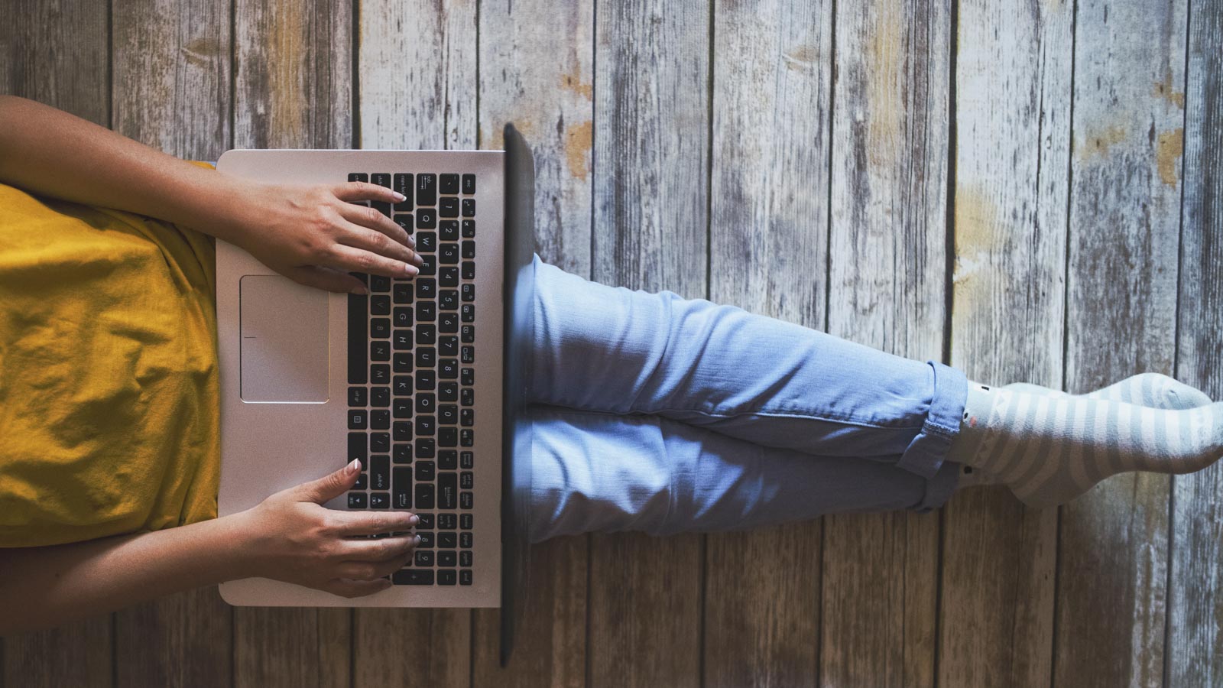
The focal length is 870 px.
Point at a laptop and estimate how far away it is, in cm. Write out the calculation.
Position in the image: (393, 374)
Opposite edges: (393, 150), (397, 606)
Size in the image = √((397 − 393)² + (606 − 150)²) = 456 px
Physical size ≈ 40.4 cm
Depth = focal length × physical size / size in the image = 870 × 40.4 / 456 = 77.1 cm
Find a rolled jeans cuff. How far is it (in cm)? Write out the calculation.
Position in the image: (937, 423)
Opposite edges: (919, 474), (957, 368)
Size in the image = √((957 − 919)² + (474 − 368)²) = 113 px
Physical size ≈ 10.4 cm
Depth = focal length × physical size / size in the image = 870 × 10.4 / 113 = 80.1 cm
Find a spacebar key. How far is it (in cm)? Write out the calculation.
Position in the image: (358, 334)
Opposite edges: (358, 272), (358, 384)
Size in the image = 384 − 272 = 112 px
Physical size ≈ 9.9 cm
Depth = focal length × physical size / size in the image = 870 × 9.9 / 112 = 76.9 cm
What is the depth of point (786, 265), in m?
0.920
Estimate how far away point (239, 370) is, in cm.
77.0
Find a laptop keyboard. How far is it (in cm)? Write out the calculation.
Position in the image: (420, 374)
Opposite edges: (420, 173), (420, 584)
Size in the image = 584 − 173 = 411 px
Physical size ≈ 36.5 cm
Depth = focal length × physical size / size in the image = 870 × 36.5 / 411 = 77.3 cm
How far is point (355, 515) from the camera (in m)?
0.752
